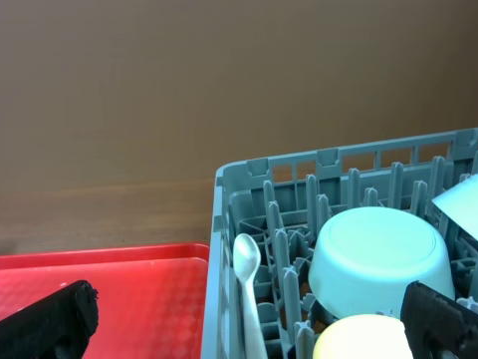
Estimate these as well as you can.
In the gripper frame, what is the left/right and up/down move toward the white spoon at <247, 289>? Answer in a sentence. It's 2 mm to the left and 151 mm down.
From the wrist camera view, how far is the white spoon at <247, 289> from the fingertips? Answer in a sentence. I'd put it at 222 mm.
